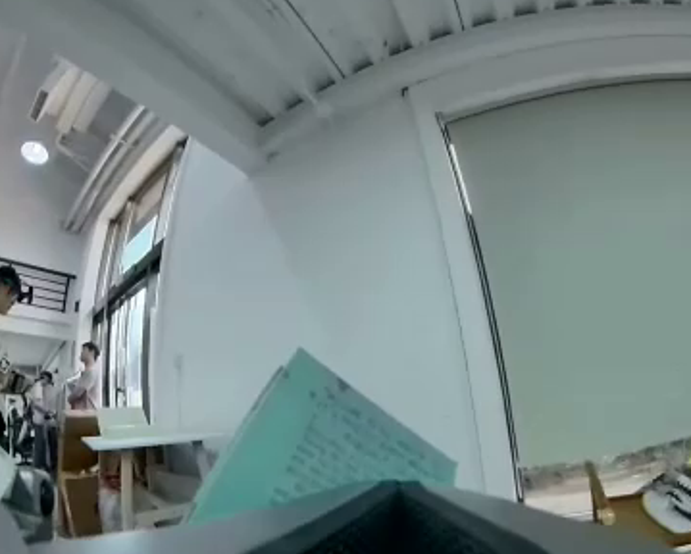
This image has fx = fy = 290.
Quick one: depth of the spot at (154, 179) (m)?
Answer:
4.57 m.
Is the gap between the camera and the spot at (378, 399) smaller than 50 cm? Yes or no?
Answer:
No.
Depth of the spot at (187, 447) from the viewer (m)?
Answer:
1.64 m.
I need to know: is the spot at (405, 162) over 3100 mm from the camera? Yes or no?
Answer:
No.
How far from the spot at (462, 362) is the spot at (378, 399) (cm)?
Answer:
37 cm.
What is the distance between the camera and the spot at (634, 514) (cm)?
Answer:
37 cm.
